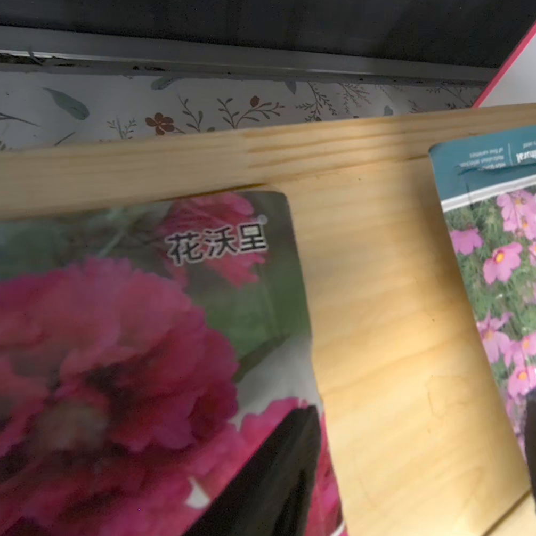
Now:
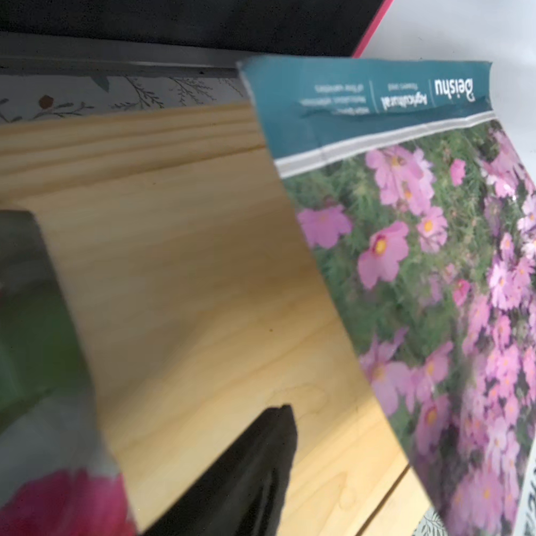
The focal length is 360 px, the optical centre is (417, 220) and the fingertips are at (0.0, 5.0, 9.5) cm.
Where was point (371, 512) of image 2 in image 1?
[501, 513]
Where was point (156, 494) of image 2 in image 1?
[344, 436]
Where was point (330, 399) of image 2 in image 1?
[475, 395]
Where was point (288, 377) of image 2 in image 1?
[443, 366]
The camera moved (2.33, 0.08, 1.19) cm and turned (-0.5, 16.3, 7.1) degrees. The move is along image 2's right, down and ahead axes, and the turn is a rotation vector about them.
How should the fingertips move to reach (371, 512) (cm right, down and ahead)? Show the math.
Same point in image 1: (501, 513)
Lens distortion: small
Corrected for the turn = (501, 513) rotated by (0.5, -16.3, -7.1) degrees = (431, 491)
Shift in x = 431 - 371 = 60 px
Pixels from centre = 431 - 417 = 14 px
Depth = (focal length × move right - pixels from centre × move ahead) / shift = (360 × 2.33 - 14 × 1.19) / 60 = (838.8 - 16.66) / 60 = 822.14 / 60 = 13.7 cm
Right of the camera ≈ -1.8 cm
Down from the camera ≈ 10.4 cm
Offset = (right, down, depth) - fingertips = (-1.8, 10.4, 13.7) - (0.0, 5.0, 9.5) = (-1.8, 5.4, 4.2) cm
Would the fingertips close on that exact spot? no
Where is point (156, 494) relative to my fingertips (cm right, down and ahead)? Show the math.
Same point in image 1: (344, 436)
Lens distortion: small
Corrected for the turn = (344, 436) rotated by (0.5, -16.3, -7.1) degrees = (260, 467)
Shift in x = 260 - 156 = 104 px
Pixels from centre = 260 - 417 = -157 px
Depth = (focal length × move right - pixels from centre × move ahead) / shift = (360 × 2.33 - (-157) × 1.19) / 104 = (838.8 - (-186.83)) / 104 = 1025.63 / 104 = 9.9 cm
Right of the camera ≈ -7.2 cm
Down from the camera ≈ 7.1 cm
Offset = (right, down, depth) - fingertips = (-7.2, 7.1, 9.9) - (0.0, 5.0, 9.5) = (-7.2, 2.1, 0.4) cm
Would the fingertips close on that exact spot? no
